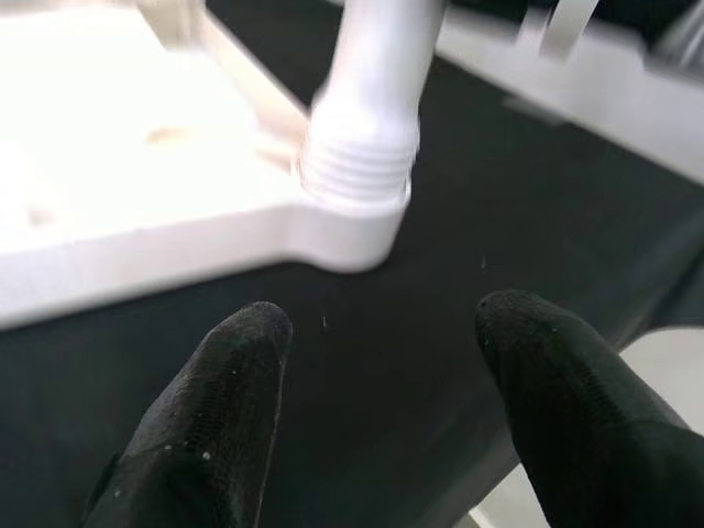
Input: Is it the case that the spot at column 596, row 373 is closer to the camera than the spot at column 75, row 460? Return JSON.
Output: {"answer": true}
Input: Depth to the spot at column 267, row 376, please. Use cm. Return JSON.
Output: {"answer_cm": 8.2}
Input: What's the extra depth of the spot at column 383, row 107 beyond the spot at column 513, row 343 in cm? Return JSON.
Output: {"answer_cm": 9.3}
Input: In terms of distance from the camera, does the spot at column 17, row 254 exceed the spot at column 322, row 253? Return JSON.
Output: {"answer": false}
Input: Between the spot at column 322, row 253 and the spot at column 383, row 107, how far is it in cm? Return JSON.
Output: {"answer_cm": 7.0}
